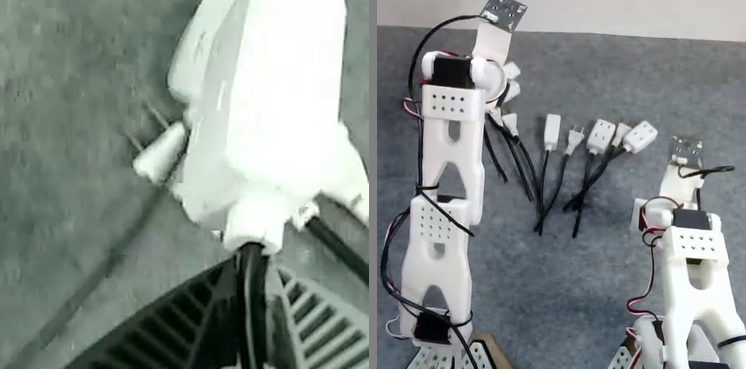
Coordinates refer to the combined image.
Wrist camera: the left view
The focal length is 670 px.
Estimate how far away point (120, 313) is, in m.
0.243
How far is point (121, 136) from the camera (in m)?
0.246
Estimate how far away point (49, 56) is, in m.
0.252
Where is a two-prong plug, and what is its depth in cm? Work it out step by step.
Location: (157, 147)
Edges: (145, 178), (163, 114)
Span in the image = √((163 − 145)² + (178 − 114)²) = 66 px
Real span ≈ 2.4 cm
Depth = focal length × real span ÷ span in the image = 670 × 2.4 ÷ 66 = 24.4 cm
